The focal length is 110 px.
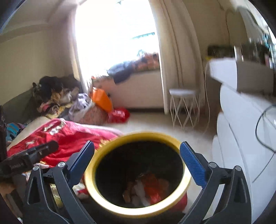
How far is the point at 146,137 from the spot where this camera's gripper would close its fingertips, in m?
0.214

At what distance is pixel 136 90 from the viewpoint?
1.637 m

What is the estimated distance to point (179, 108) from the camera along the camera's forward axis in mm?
1259

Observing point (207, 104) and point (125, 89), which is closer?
point (207, 104)

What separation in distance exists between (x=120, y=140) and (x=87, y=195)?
0.686ft

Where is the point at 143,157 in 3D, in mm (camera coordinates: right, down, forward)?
(23, 160, 359)

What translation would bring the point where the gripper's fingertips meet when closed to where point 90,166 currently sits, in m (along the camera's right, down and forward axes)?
(-0.125, 0.103, 0.105)

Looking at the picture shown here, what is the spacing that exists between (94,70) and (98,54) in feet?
1.280

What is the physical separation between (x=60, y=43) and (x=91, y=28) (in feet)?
3.800

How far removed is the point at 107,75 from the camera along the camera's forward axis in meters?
1.733

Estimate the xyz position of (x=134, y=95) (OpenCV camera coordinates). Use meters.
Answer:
(-0.054, -0.289, 1.697)

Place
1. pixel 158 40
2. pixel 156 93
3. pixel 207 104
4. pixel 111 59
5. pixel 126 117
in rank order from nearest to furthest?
pixel 158 40
pixel 207 104
pixel 156 93
pixel 126 117
pixel 111 59

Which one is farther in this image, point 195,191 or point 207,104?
point 207,104

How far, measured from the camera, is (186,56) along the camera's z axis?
3.430ft

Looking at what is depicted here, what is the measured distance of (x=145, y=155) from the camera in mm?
356

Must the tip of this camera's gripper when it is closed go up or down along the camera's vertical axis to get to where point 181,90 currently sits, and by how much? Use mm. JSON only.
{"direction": "up", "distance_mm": 275}

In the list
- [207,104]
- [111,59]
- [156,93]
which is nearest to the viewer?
[207,104]

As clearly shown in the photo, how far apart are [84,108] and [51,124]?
2.914 ft

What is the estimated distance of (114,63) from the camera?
175.3 centimetres

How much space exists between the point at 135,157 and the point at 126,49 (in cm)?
192.3

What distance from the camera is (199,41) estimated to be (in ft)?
3.028

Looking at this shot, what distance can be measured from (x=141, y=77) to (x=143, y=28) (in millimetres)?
956

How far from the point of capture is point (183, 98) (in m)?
1.002

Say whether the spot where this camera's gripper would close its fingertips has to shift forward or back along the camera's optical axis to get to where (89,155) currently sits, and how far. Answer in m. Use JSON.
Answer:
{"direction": "back", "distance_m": 0.032}

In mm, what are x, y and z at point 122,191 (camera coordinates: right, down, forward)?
(-58, 307, 328)

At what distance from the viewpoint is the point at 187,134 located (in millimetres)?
1048

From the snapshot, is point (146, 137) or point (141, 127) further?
point (141, 127)
